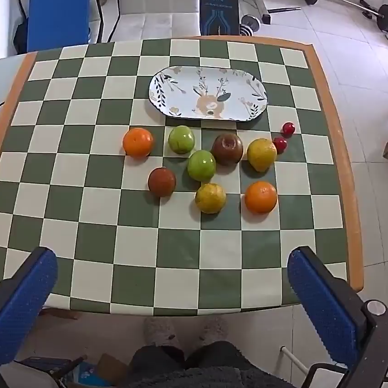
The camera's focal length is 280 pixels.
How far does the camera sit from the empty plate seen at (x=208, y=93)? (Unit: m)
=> ~0.648 metres
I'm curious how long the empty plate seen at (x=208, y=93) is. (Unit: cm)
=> ~28.4 centimetres
